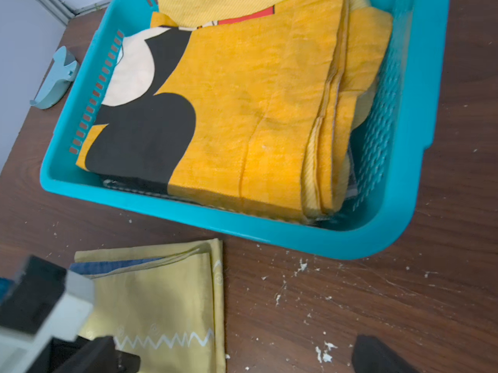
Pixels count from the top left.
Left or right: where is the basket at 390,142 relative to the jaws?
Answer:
right
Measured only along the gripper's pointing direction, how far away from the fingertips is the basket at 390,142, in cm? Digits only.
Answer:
9
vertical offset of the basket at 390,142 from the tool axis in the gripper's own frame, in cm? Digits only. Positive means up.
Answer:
5
